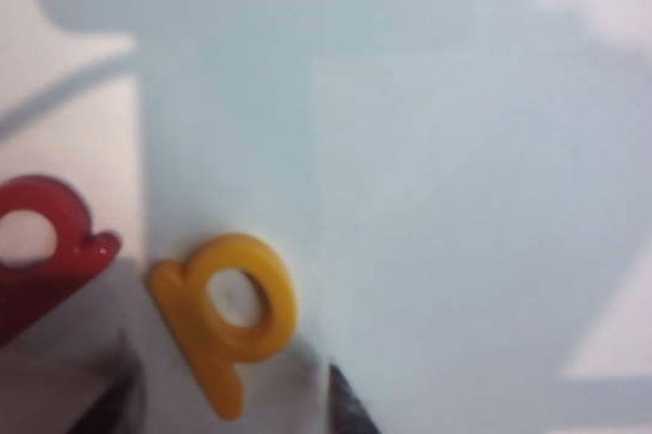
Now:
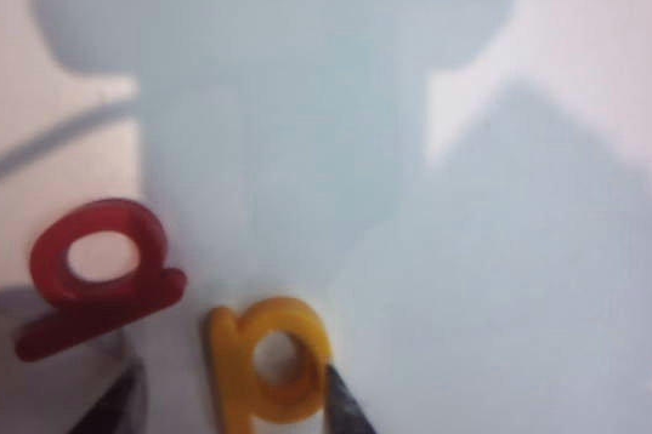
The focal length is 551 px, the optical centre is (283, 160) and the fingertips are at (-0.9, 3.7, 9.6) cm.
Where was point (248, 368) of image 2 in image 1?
[205, 313]
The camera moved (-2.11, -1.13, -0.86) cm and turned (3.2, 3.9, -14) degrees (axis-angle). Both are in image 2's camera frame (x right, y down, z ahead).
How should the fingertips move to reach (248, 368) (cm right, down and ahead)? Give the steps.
Same point in image 1: (205, 313)
Lens distortion: small
With the camera's turn undone = (205, 313) rotated by (-3.2, -3.9, 14) degrees = (125, 320)
Disparity in x = 125 − 248 = -123 px
Pixels from centre = 125 − 283 = -158 px
Depth = (focal length × move right − pixels from centre × move ahead) ÷ disparity = (551 × (-2.11) − (-158) × (-0.86)) ÷ (-123) = (-1162.61 − 135.88) ÷ (-123) = -1298.49 ÷ (-123) = 10.6 cm
Right of the camera = (x − centre x) × depth ÷ focal length = (248 − 283) × 10.6 ÷ 551 = -0.7 cm
Down from the camera = (y − centre y) × depth ÷ focal length = (368 − 160) × 10.6 ÷ 551 = 4.0 cm
From the fingertips = (right, down, depth) − fingertips = (-0.7, 4.0, 10.6) − (-0.9, 3.7, 9.6) = (0.2, 0.3, 1.0) cm
Is that point where the fingertips would close? maybe
